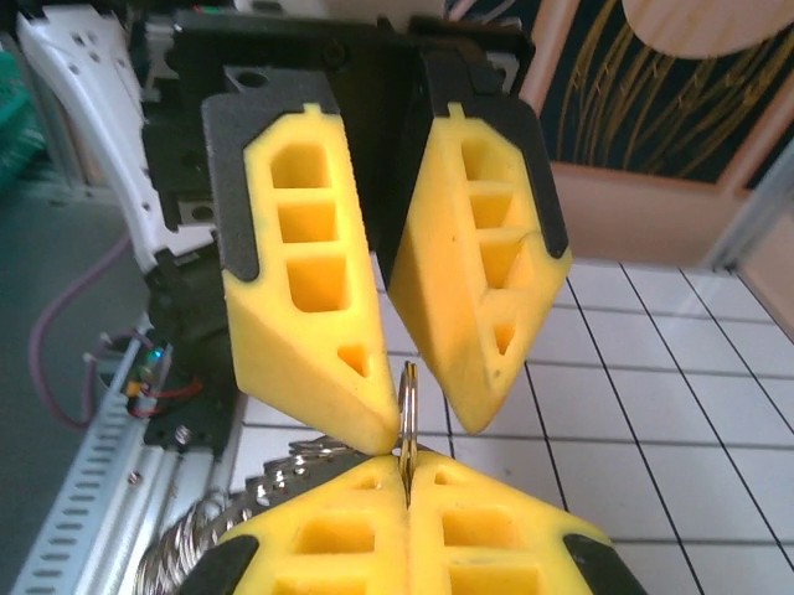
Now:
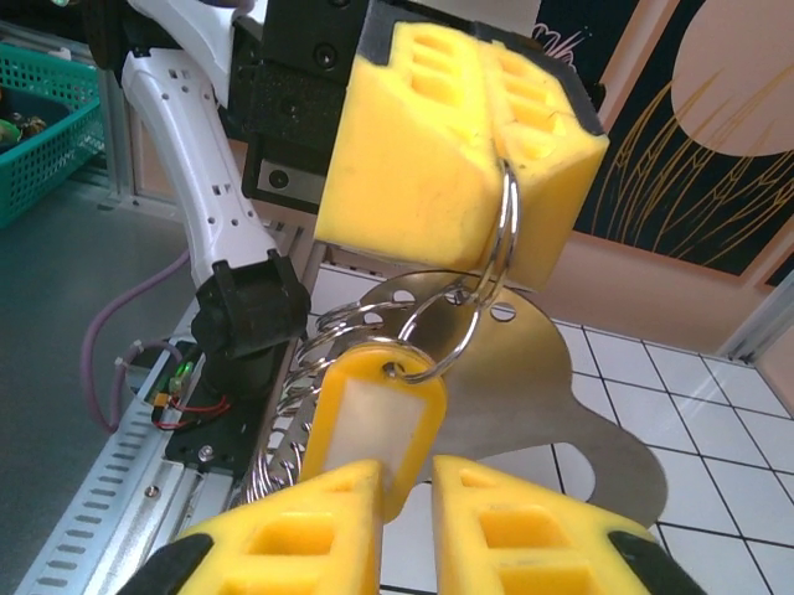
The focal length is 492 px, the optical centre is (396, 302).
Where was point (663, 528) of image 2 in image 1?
[642, 447]
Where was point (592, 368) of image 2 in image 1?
[569, 299]
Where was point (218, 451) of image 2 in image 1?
[195, 431]
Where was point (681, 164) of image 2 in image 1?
[642, 75]
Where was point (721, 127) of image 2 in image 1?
[679, 28]
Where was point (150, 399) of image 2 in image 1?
[125, 390]
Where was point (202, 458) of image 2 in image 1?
[181, 440]
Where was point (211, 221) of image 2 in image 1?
[146, 207]
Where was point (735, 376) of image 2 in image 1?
[717, 287]
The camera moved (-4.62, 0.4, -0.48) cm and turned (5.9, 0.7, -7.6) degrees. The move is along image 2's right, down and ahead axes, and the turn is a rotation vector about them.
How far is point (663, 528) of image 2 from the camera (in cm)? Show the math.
Same point in image 1: (642, 447)
Lens distortion: small
Corrected for the turn = (642, 447) rotated by (-5.9, -0.7, 7.6) degrees = (619, 535)
Shift in x = 619 - 663 = -44 px
Pixels from centre = 619 - 396 = 223 px
Depth = (focal length · move right - pixels from centre · move ahead) / shift = (492 · (-4.62) - 223 · (-0.48)) / (-44) = (-2273.04 - (-107.04)) / (-44) = -2166 / (-44) = 49.2 cm
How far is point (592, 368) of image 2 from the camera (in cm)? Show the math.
Same point in image 1: (569, 299)
Lens distortion: small
Corrected for the turn = (569, 299) rotated by (-5.9, -0.7, 7.6) degrees = (559, 372)
Shift in x = 559 - 592 = -33 px
Pixels from centre = 559 - 396 = 163 px
Depth = (focal length · move right - pixels from centre · move ahead) / shift = (492 · (-4.62) - 163 · (-0.48)) / (-33) = (-2273.04 - (-78.24)) / (-33) = -2194.8 / (-33) = 66.5 cm
